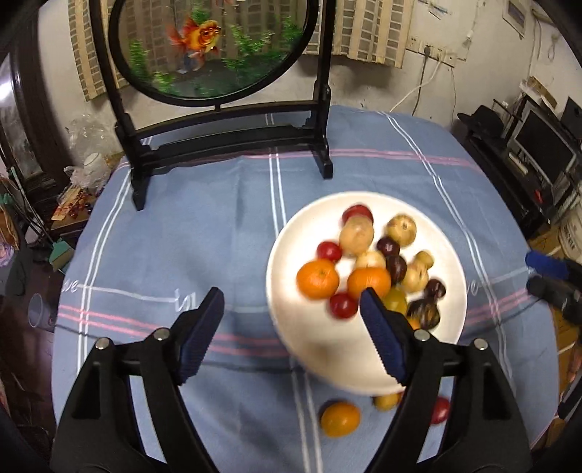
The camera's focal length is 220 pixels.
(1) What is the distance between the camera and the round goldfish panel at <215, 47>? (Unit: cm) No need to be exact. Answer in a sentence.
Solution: The round goldfish panel at <215, 47> lies at roughly 22 cm from the camera.
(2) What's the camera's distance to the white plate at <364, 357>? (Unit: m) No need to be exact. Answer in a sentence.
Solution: The estimated depth of the white plate at <364, 357> from the camera is 0.20 m.
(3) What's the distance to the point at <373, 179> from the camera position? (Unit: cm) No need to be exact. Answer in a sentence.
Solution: The point at <373, 179> is at a depth of 37 cm.
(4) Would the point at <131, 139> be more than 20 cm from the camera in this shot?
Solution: yes
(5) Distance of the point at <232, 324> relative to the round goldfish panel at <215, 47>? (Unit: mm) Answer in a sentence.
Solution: The straight-line distance between the round goldfish panel at <215, 47> and the point at <232, 324> is 360 mm.
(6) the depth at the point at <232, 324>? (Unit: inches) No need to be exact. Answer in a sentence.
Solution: From the viewpoint of this photo, the point at <232, 324> is 9 in away.
